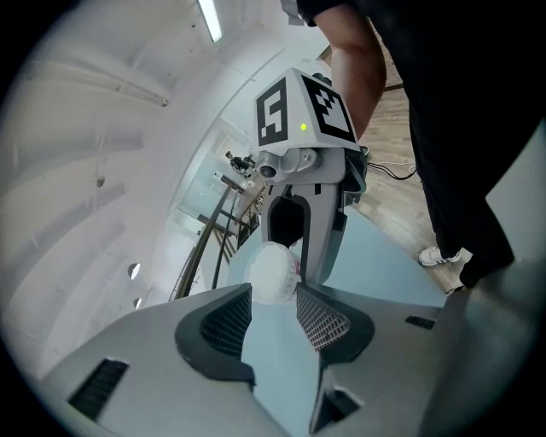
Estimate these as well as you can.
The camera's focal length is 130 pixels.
At what distance from the camera does the lid @ (x=274, y=271) appear? (in centimetres)
12.0 centimeters
What's the camera-distance offset of the point at (x=158, y=199) beyond the point at (x=321, y=130)? (in centimetres)
289.9 centimeters
How far off is the point at (x=313, y=183) from whoever took this picture? (in centimetres)
11.7 centimeters
Tell me the distance from the camera to the point at (x=170, y=165). (in centimetres)
265.4 centimeters
